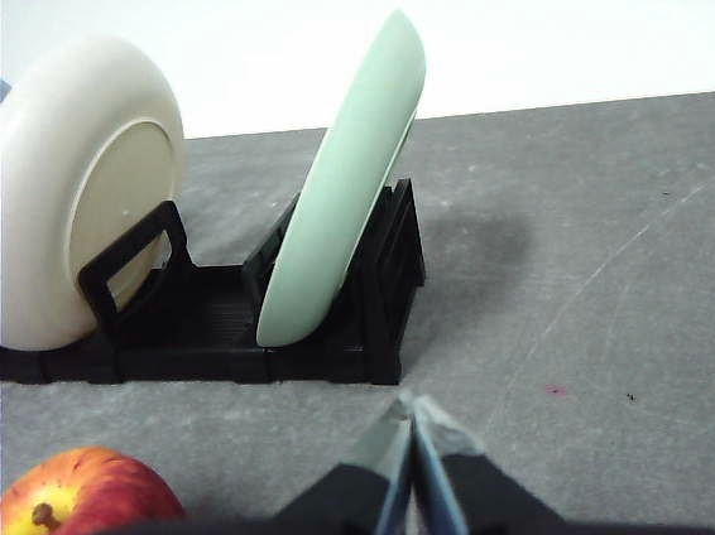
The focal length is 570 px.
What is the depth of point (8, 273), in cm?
27.8
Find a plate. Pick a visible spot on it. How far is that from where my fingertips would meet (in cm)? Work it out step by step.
Where the fingertips would meet: pixel (413, 410), depth ≈ 13.4 cm
Plate: pixel (360, 148), depth ≈ 23.9 cm
Forward = object depth - fingertip depth = 23.9 - 13.4 = 10.5 cm
Right of the fingertips ≈ -2.2 cm
Down from the fingertips ≈ -9.0 cm
Total distance = √(forward² + right² + down²) = √(10.5² + (-2.2)² + (-9.0)²) = 14.0 cm
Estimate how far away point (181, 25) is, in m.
0.72
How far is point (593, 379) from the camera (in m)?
0.30
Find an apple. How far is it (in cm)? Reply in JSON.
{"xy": [85, 491], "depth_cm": 20.1}
